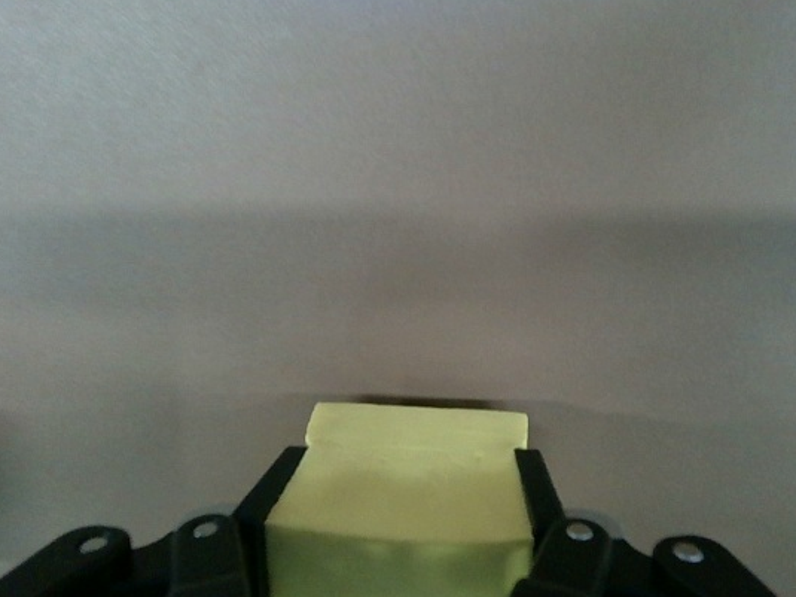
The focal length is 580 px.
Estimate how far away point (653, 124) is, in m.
0.16
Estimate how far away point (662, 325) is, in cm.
17.6
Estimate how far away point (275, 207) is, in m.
0.17
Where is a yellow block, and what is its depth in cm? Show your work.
Location: (399, 523)
Endpoints: (271, 515), (525, 515)
Size in the image = 525 - 271 = 254 px
Real size ≈ 5.4 cm
Distance from the camera = focal length × real size / size in the image = 580 × 5.4 / 254 = 12.3 cm
